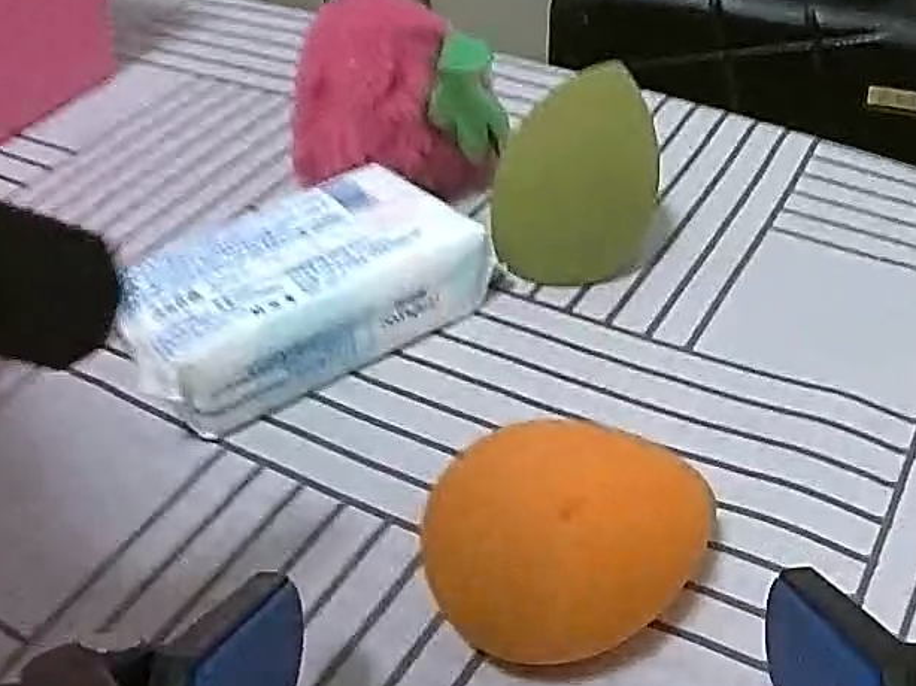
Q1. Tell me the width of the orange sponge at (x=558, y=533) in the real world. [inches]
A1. 1.8 inches

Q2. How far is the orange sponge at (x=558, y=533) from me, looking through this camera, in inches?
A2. 6.6 inches

